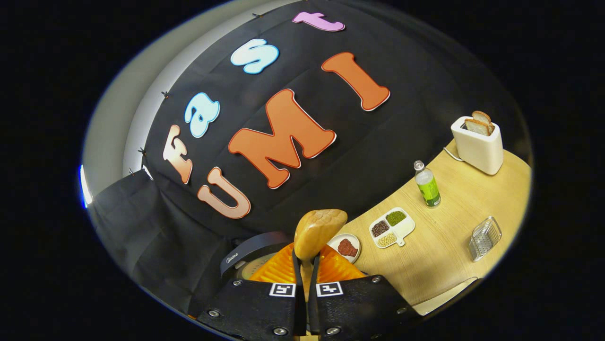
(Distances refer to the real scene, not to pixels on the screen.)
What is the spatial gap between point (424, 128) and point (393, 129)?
6.96 inches

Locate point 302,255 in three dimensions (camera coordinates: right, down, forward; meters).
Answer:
(-0.001, 0.072, 0.102)

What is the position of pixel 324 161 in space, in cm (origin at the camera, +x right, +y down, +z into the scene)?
(8.4, -5.3, 57.9)

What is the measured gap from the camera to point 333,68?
16.94 inches

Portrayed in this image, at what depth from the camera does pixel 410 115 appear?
0.466 m

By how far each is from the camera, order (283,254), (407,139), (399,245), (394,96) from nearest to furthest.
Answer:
(283,254), (399,245), (394,96), (407,139)

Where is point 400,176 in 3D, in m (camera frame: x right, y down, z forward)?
(0.441, 0.016, 0.580)

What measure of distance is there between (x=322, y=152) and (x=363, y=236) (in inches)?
16.50

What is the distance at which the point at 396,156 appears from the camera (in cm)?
54.7

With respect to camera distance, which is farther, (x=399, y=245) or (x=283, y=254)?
(x=399, y=245)

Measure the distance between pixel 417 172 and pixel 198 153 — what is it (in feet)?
2.938

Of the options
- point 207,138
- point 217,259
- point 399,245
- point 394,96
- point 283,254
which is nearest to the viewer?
point 283,254

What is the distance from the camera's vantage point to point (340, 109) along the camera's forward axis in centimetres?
49.8

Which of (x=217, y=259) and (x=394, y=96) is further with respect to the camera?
(x=217, y=259)

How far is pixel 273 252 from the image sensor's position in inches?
8.15

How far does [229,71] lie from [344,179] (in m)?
0.744

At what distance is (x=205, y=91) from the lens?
495 mm

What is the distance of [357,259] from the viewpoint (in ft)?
1.466

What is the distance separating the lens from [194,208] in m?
0.802

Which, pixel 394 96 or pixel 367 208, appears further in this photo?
pixel 367 208

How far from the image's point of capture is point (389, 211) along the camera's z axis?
0.519 metres

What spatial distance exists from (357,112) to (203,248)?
3.806 ft

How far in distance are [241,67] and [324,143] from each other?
0.525 metres
